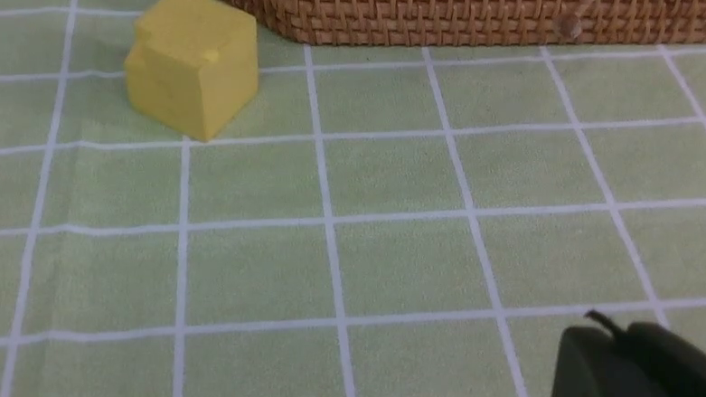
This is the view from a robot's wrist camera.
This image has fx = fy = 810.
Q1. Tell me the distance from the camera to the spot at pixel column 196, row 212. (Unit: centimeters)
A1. 26 cm

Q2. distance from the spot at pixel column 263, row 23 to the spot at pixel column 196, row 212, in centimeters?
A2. 10 cm

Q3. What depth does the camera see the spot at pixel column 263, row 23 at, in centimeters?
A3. 33 cm

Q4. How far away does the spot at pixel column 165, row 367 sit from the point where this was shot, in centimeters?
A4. 23 cm

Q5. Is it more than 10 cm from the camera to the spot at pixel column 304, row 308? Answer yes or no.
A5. yes

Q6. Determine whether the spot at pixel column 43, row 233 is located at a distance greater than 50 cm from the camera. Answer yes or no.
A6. no

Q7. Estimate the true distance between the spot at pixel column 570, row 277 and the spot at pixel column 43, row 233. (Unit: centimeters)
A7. 17 cm

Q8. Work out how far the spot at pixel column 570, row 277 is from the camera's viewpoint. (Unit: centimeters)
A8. 26 cm

